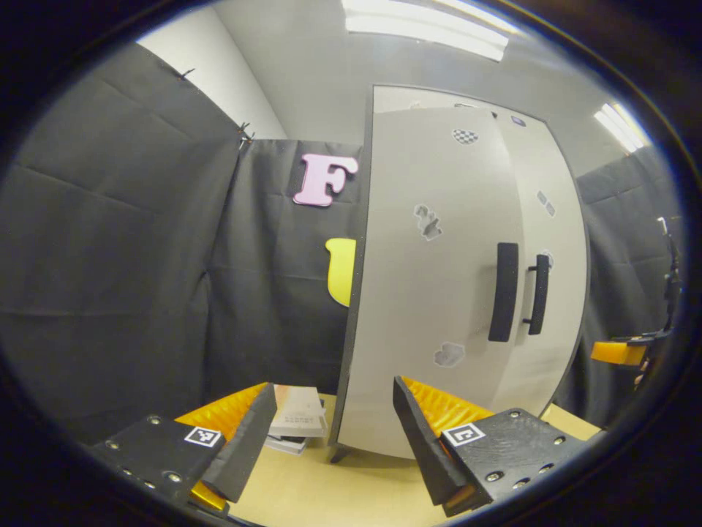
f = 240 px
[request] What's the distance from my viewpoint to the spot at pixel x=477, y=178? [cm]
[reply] 32.7 centimetres.
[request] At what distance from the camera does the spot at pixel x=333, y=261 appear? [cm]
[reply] 101.4 centimetres.
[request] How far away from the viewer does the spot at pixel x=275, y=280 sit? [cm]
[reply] 96.5 centimetres.
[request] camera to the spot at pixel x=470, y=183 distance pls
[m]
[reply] 0.332 metres.
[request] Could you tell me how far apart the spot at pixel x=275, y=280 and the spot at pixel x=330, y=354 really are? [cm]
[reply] 44.2 centimetres.
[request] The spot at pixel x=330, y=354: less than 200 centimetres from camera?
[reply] Yes.
